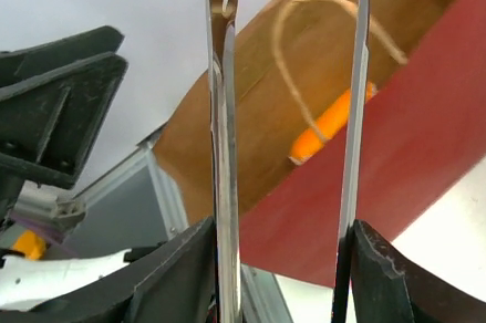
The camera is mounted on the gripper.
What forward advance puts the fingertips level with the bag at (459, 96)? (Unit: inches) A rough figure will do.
8 inches

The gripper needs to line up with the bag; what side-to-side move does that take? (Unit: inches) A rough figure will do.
5 inches right

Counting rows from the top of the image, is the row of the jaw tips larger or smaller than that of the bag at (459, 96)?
larger

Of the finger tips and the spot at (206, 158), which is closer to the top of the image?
the spot at (206, 158)

